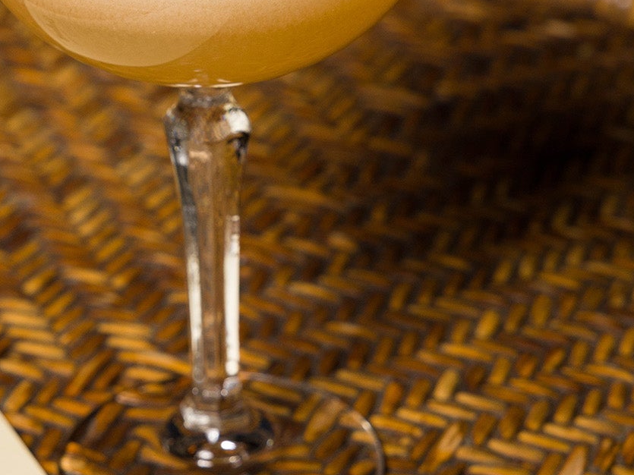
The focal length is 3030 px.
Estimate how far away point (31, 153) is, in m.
0.76
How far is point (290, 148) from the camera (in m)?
0.77
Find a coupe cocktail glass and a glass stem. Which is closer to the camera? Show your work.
Coupe cocktail glass: pixel (203, 9), depth ≈ 57.4 cm
Glass stem: pixel (210, 260), depth ≈ 63.7 cm
Depths: 57.4 < 63.7
Answer: coupe cocktail glass
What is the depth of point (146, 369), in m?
0.68
